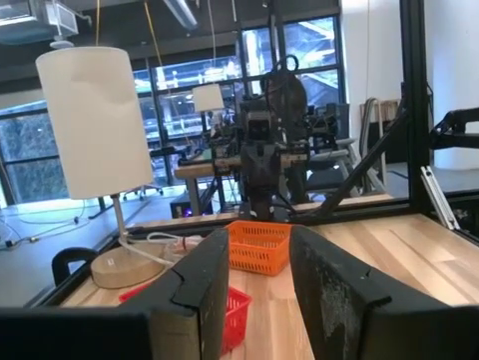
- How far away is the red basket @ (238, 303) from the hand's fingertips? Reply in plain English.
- Distance from the claw tips to the red basket @ (238, 303) is estimated at 31.6cm.
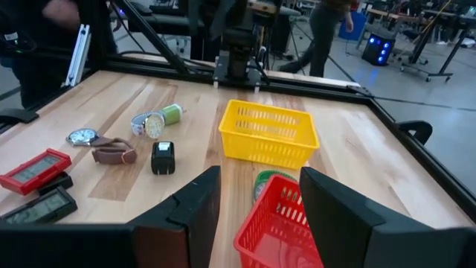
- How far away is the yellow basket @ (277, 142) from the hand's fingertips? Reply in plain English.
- Distance from the claw tips to the yellow basket @ (277, 142) is estimated at 25.6cm.
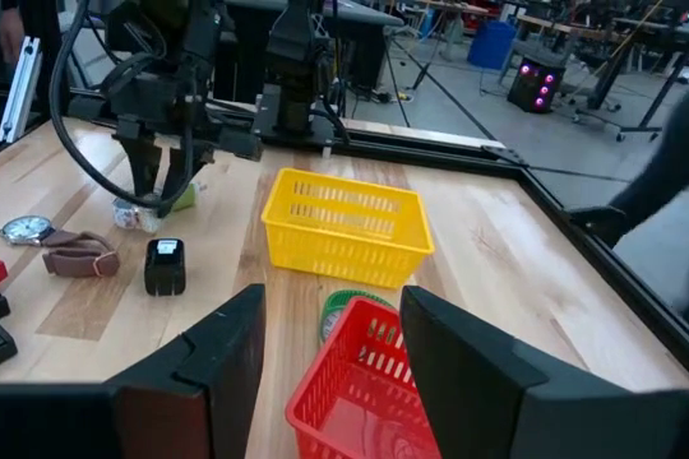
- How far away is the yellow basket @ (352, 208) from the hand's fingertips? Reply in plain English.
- Distance from the claw tips to the yellow basket @ (352, 208) is estimated at 34.9cm.
